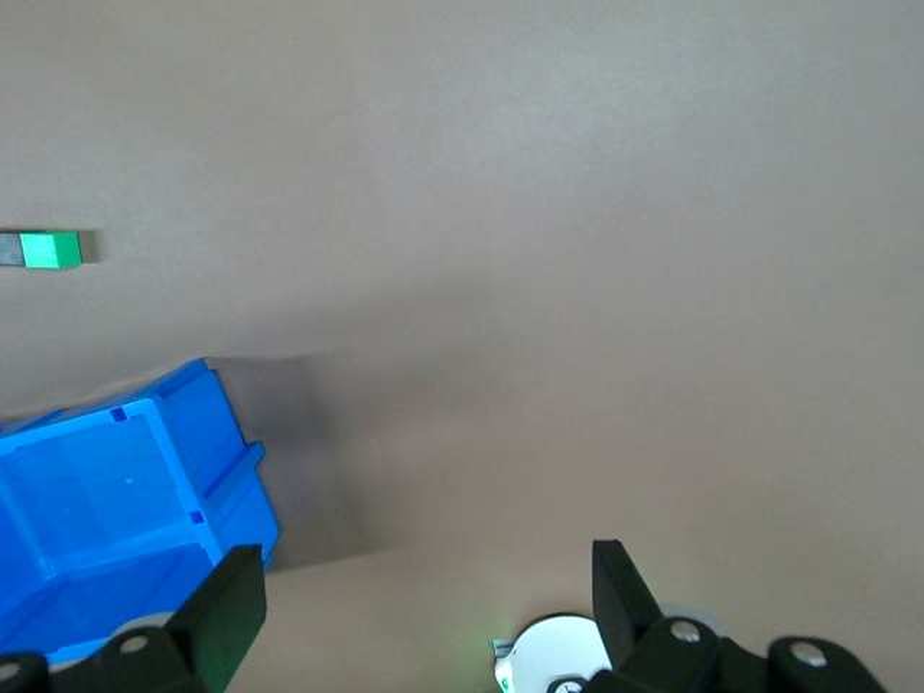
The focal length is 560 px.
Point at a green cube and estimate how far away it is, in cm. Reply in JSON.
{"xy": [46, 249], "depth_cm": 56.9}
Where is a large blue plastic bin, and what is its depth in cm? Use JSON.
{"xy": [130, 491], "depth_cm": 69.1}
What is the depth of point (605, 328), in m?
0.61
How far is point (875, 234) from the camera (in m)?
0.57
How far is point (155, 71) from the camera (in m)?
0.56
